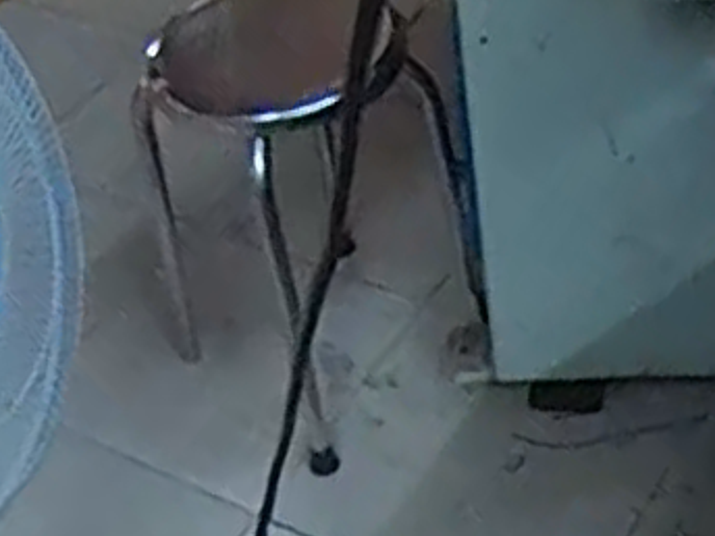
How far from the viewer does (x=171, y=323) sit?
173.9 cm

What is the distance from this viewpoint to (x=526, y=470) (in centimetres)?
157.5

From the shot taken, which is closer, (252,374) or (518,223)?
(518,223)

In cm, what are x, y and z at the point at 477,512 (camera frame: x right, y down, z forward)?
(14.5, 29.5, 156.3)

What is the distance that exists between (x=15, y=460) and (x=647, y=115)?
2.232 ft

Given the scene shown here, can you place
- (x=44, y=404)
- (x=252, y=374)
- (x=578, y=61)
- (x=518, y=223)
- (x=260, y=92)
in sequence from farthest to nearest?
(x=252, y=374)
(x=260, y=92)
(x=518, y=223)
(x=578, y=61)
(x=44, y=404)

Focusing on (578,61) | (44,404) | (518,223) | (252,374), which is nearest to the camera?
(44,404)

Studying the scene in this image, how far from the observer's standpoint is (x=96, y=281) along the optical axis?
69.48 inches

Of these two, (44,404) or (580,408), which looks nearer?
(44,404)

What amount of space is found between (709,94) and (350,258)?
2.498 feet

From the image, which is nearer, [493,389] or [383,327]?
[493,389]

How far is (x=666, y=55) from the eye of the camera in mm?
1186

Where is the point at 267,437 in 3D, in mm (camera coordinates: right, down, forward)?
(-117, 220, 1688)

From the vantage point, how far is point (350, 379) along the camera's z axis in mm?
1664

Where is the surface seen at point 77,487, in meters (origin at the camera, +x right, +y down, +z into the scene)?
(-0.350, 0.275, 1.633)

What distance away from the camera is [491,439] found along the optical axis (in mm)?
1595

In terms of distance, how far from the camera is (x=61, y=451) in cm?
163.5

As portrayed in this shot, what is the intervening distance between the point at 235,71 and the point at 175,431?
482mm

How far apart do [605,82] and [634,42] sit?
2.09 inches

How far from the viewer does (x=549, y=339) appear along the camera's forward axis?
1482 millimetres

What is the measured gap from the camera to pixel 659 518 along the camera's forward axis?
4.927ft

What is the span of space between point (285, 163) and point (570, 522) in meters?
0.581

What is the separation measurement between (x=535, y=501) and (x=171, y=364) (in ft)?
1.675
